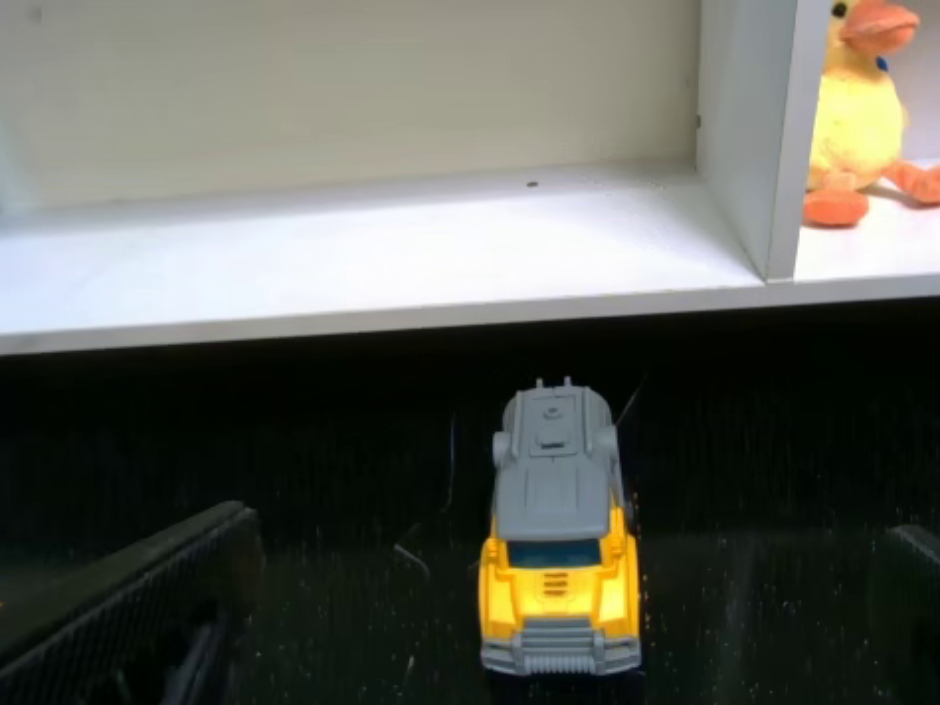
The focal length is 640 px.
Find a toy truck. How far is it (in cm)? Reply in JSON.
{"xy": [559, 577], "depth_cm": 22.1}
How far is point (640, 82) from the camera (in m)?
0.42
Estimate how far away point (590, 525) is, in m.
0.22
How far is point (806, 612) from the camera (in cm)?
25.4
